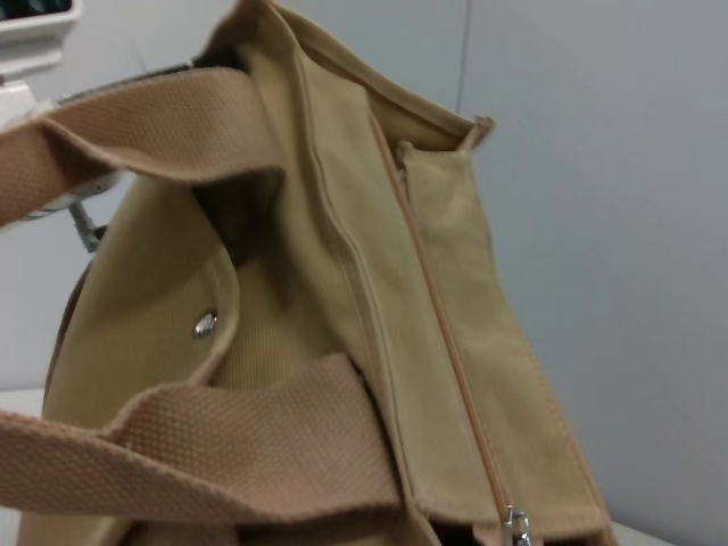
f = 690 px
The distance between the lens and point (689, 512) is sixty centimetres.
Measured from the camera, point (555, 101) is sixty-eight centimetres away.
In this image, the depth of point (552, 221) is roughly sixty-eight centimetres.
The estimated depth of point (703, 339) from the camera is fifty-nine centimetres.
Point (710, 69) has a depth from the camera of fifty-eight centimetres.
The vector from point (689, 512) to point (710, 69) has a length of thirty-seven centimetres.
